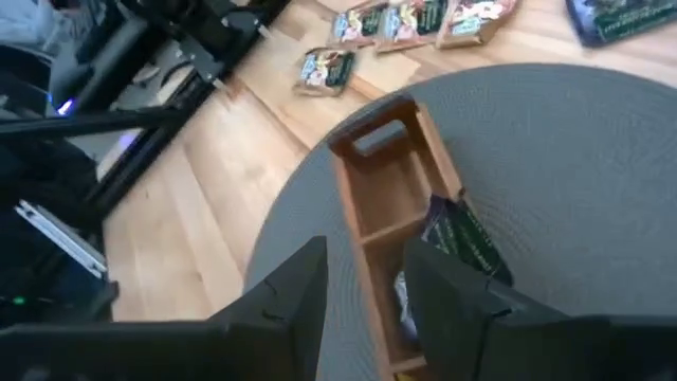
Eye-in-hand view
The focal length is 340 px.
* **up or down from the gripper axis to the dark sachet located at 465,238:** down
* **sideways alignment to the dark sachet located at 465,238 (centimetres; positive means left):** -5.7
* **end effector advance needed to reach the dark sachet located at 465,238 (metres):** 0.062
